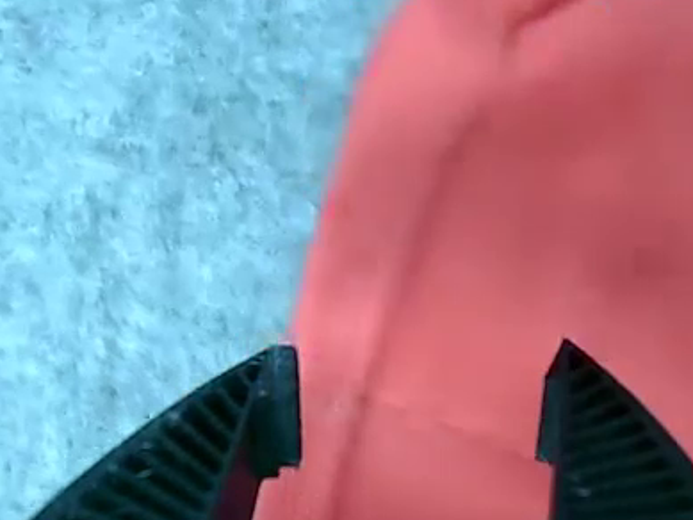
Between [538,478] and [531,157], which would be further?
[538,478]

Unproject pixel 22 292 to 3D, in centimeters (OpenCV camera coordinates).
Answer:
(-6.2, 0.6, 15.4)

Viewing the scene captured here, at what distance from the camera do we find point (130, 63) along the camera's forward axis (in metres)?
0.14

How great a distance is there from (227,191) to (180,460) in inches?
2.28

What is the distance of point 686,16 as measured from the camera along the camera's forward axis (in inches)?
5.42

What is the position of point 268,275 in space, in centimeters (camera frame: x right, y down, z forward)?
(-1.5, 0.3, 15.3)

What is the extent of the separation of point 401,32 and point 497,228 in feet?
0.13

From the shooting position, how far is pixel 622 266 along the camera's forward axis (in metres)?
0.15

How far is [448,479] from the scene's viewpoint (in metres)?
0.17

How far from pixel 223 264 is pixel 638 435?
0.08m

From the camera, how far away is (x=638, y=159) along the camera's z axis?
14.6 centimetres

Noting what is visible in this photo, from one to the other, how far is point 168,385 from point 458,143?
0.07m

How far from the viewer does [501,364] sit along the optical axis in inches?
6.27

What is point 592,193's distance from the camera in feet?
0.49

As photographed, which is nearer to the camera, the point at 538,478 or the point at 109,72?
the point at 109,72

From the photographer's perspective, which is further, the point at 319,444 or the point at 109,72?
the point at 319,444

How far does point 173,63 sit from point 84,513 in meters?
0.08

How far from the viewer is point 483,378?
160mm

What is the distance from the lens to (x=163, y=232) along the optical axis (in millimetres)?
149

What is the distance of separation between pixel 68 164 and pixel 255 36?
4.1 centimetres

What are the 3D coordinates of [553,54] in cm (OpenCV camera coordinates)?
(3.5, -3.5, 13.9)
